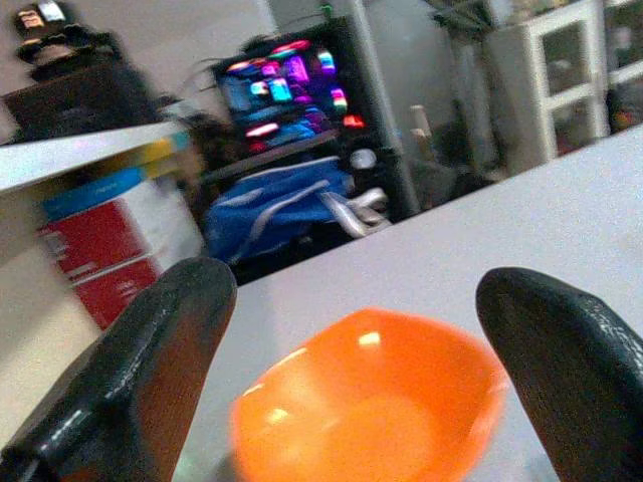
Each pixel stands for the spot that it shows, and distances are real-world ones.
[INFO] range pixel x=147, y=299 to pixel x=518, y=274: 7.6 centimeters
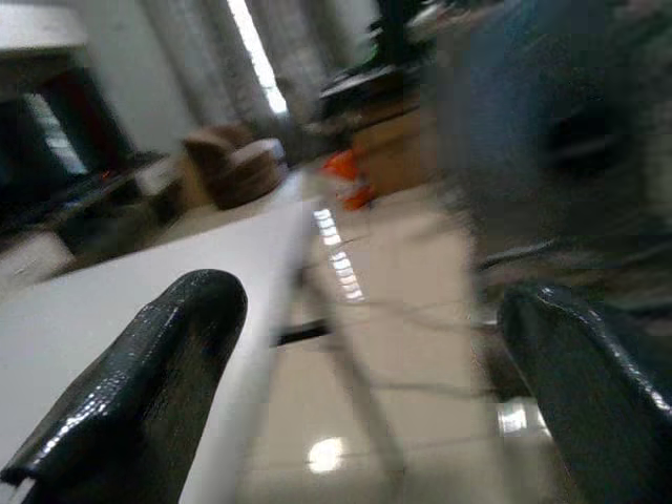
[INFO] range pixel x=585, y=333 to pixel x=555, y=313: 0.7 centimeters
